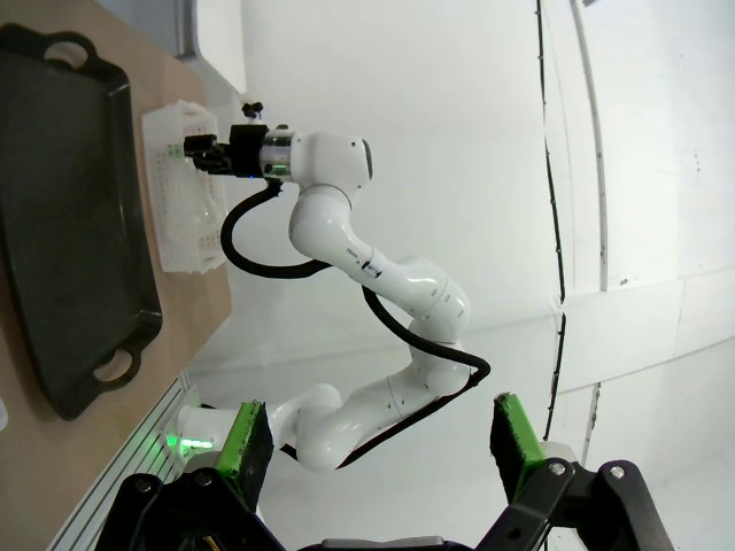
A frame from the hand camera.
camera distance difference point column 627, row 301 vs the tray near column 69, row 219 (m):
1.21
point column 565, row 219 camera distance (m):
1.48
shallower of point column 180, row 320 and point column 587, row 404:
point column 180, row 320
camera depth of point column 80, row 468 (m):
0.34
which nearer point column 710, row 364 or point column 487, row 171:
point column 487, row 171
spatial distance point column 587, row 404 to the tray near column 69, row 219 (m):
2.04
